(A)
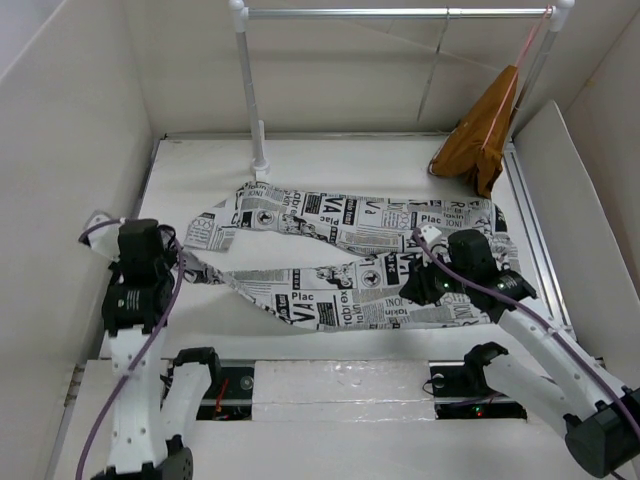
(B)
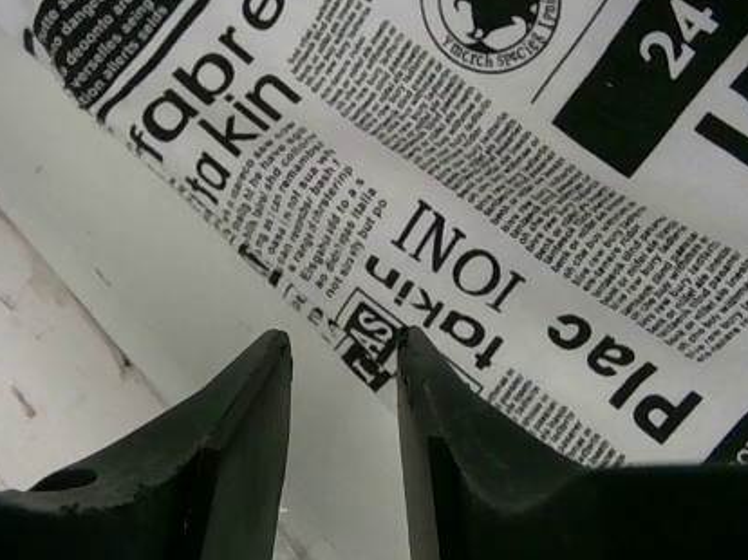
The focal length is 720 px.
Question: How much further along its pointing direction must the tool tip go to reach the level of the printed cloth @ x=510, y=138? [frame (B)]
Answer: ~0.106 metres.

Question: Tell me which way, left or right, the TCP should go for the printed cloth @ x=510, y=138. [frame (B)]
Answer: Right.

